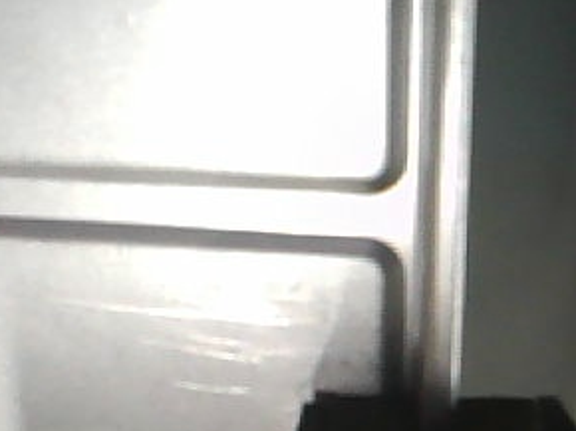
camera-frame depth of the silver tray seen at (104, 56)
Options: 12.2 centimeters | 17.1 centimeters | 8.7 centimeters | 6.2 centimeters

12.2 centimeters

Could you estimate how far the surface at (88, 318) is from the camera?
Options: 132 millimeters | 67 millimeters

132 millimeters

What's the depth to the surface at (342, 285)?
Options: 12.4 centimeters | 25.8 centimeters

12.4 centimeters

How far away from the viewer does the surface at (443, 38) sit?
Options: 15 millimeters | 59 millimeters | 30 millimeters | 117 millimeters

117 millimeters

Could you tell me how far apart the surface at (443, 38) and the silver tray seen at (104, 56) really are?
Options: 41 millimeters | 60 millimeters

41 millimeters

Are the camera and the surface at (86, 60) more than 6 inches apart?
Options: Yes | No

No

